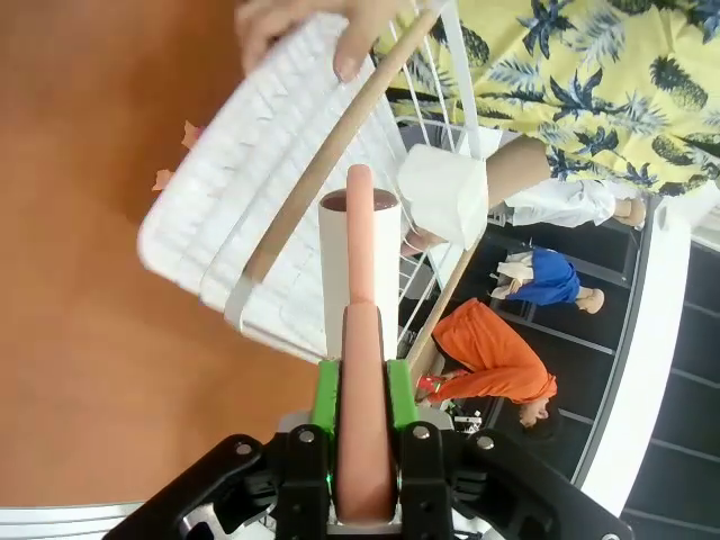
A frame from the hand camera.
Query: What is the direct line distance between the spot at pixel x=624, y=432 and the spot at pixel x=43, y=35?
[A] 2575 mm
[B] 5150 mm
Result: B
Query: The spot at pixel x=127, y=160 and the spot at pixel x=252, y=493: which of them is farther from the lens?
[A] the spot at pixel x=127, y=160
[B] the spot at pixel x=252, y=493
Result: A
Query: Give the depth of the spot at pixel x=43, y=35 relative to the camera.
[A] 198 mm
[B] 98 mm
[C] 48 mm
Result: A
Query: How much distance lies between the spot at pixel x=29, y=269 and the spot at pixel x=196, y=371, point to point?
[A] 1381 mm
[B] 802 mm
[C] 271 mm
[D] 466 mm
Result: C
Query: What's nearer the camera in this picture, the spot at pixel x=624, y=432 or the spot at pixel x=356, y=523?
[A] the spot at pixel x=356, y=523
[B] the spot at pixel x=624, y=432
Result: A
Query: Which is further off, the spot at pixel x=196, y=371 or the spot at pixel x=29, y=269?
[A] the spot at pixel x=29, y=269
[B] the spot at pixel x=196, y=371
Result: B
